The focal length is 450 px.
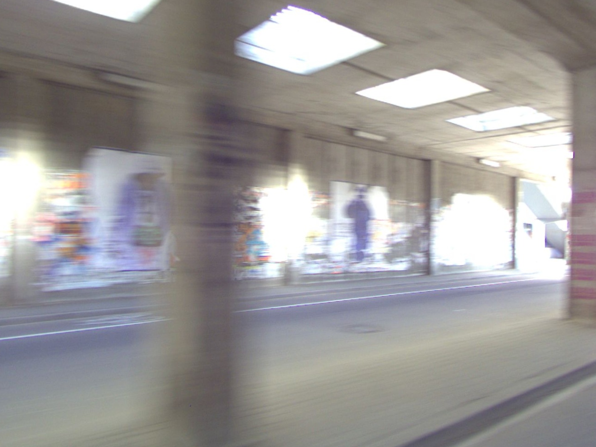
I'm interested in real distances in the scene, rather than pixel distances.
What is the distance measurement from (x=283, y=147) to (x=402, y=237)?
21.1 feet

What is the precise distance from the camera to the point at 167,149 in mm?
2800

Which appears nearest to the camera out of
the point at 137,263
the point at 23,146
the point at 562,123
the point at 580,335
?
the point at 580,335

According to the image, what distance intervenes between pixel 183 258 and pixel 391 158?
1504cm

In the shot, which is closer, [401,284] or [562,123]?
[562,123]

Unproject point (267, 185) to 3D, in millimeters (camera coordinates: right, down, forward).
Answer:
(-897, -1086, 13337)

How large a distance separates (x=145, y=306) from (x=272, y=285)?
162 inches

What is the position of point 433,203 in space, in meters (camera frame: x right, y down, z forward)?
(5.51, -0.76, 18.23)

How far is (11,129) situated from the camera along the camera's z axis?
918 centimetres

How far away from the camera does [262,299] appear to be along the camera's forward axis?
436 inches

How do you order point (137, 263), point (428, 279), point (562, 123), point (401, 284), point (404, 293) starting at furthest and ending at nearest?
point (428, 279), point (401, 284), point (404, 293), point (137, 263), point (562, 123)

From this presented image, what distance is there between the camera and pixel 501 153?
19410 mm

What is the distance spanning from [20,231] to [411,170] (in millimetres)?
13338

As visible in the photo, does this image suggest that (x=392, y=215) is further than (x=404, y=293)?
Yes

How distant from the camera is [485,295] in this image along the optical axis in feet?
38.4

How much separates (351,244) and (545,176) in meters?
15.3

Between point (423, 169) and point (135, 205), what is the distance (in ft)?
38.1

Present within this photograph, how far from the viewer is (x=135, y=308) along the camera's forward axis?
31.4ft

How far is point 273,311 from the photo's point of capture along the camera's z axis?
9.32m

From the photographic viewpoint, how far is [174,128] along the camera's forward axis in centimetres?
272

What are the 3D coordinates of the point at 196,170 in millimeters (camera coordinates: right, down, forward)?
(-618, -307, 2776)

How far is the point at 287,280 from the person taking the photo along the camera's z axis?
44.3 ft

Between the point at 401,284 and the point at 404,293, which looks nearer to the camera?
the point at 404,293
